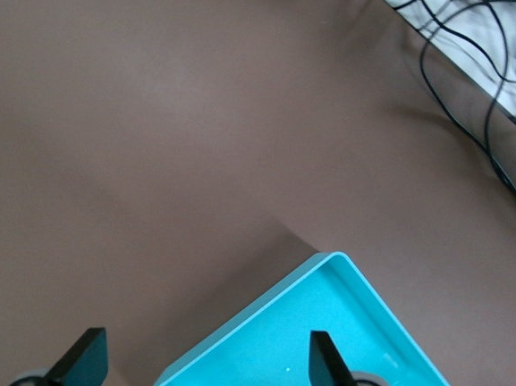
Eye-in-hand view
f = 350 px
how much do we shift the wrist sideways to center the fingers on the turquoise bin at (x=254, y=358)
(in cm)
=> 4.5 cm right
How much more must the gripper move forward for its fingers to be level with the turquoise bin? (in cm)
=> 33.2 cm
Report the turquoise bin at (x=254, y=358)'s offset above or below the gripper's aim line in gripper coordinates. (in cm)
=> 20.0 cm down
